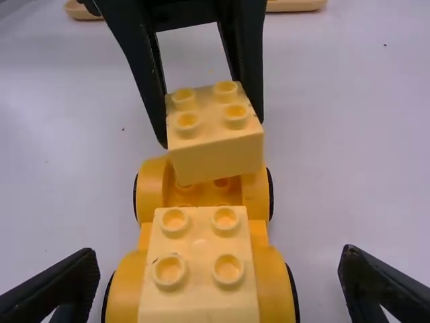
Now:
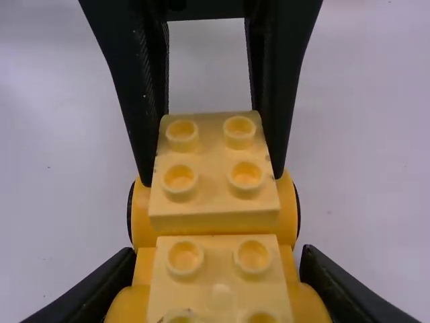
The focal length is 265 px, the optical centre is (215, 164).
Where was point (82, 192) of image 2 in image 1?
[72, 177]
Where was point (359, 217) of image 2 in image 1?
[298, 182]
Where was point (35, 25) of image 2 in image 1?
[30, 51]
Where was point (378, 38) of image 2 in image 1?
[329, 45]
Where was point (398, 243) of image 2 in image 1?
[327, 198]
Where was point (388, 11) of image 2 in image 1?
[340, 23]
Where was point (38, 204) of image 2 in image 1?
[35, 188]
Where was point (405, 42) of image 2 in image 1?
[351, 47]
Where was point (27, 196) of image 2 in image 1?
[26, 183]
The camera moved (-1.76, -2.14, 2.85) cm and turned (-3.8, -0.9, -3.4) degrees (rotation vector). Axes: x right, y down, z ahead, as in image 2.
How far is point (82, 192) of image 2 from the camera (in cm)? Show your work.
Match in image 1: (72, 177)
Lens distortion: small
With the camera's turn undone = (72, 177) rotated by (3.8, 0.9, 3.4) degrees = (77, 151)
Disparity in y = 151 - 192 = -41 px
Pixels from centre = 151 - 164 = -13 px
Depth = (focal length × move down - pixels from centre × move ahead) / disparity = (265 × (-2.14) - (-13) × 2.85) / (-41) = (-567.1 - (-37.05)) / (-41) = -530.05 / (-41) = 12.9 cm
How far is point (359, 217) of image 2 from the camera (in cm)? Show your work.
Match in image 1: (298, 182)
Lens distortion: small
With the camera's turn undone = (298, 182) rotated by (3.8, 0.9, 3.4) degrees = (302, 169)
Disparity in x = 302 - 359 = -57 px
Pixels from centre = 302 - 215 = 87 px
Depth = (focal length × move right - pixels from centre × move ahead) / disparity = (265 × (-1.76) - 87 × 2.85) / (-57) = (-466.4 - 247.95) / (-57) = -714.35 / (-57) = 12.5 cm
